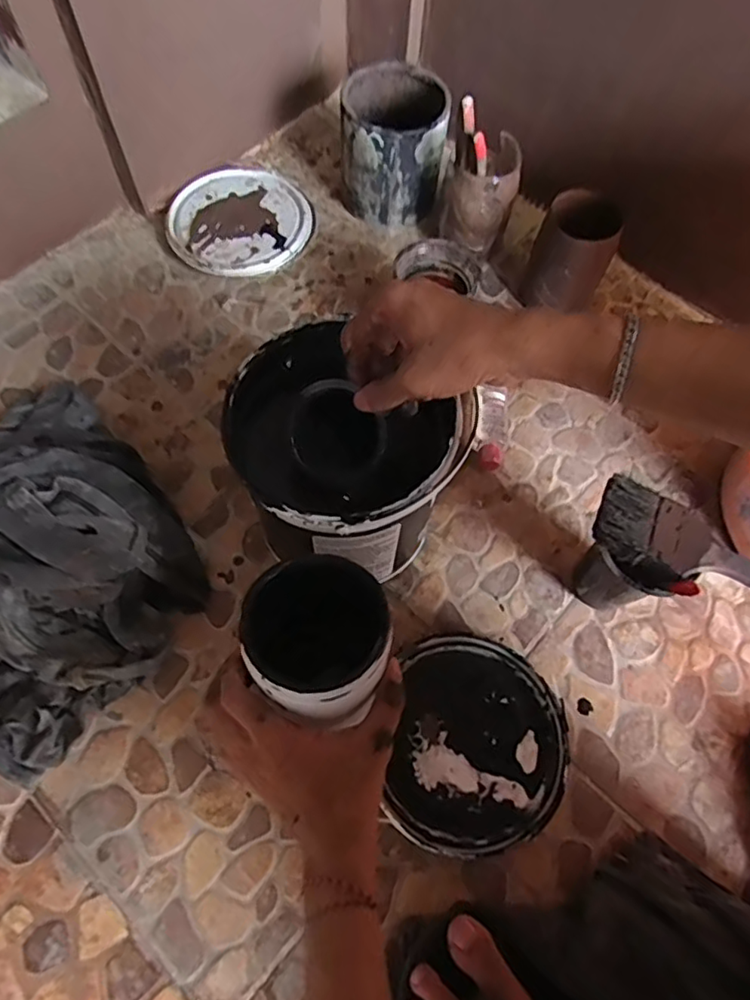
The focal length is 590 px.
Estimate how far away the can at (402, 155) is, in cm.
75.2
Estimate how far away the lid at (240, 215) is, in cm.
76.8
